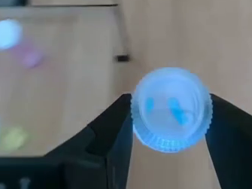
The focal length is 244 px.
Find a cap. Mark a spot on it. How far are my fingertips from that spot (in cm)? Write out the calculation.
Where the fingertips would meet: at (164, 103), depth ~ 10.9 cm
Cap: at (170, 91), depth ~ 9.1 cm
Forward = object depth - fingertip depth = 9.1 - 10.9 = -1.8 cm
Right of the fingertips ~ 0.1 cm
Down from the fingertips ~ -0.7 cm
Straight-line distance = sqrt(forward**2 + right**2 + down**2) = sqrt((-1.8)**2 + 0.1**2 + (-0.7)**2) = 1.9 cm
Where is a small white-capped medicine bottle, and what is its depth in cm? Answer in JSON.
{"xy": [170, 110], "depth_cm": 8.9}
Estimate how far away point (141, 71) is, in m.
0.417
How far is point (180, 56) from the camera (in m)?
0.423
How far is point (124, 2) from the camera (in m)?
0.467
